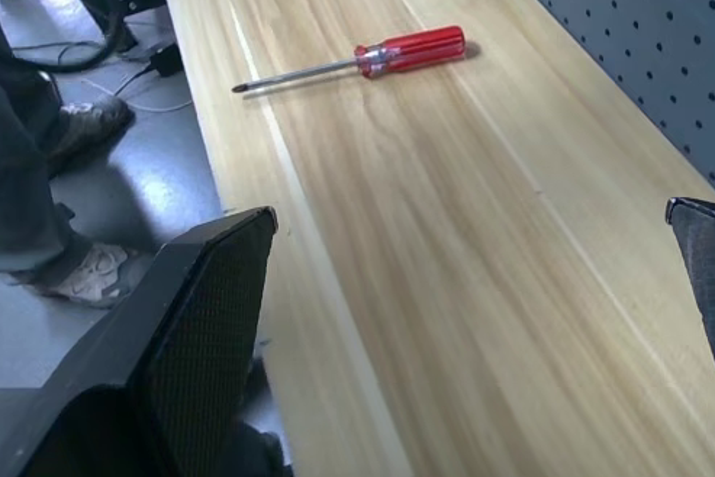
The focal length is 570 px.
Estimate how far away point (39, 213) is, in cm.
91.1
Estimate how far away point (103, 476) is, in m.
0.06
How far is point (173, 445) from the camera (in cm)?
6.4
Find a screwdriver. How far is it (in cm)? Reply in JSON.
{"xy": [431, 47], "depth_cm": 43.3}
